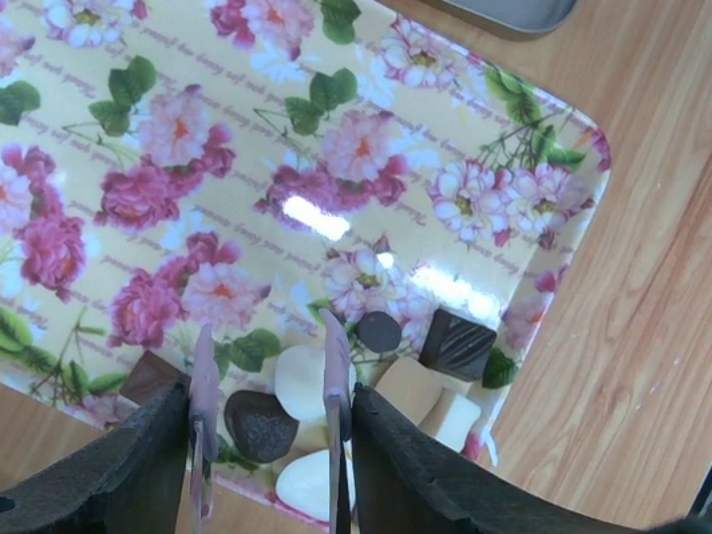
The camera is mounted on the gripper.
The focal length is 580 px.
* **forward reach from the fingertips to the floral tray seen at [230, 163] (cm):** 14
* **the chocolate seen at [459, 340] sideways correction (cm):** right: 8
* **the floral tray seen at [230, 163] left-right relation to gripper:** left
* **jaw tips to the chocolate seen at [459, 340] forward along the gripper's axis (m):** 0.07
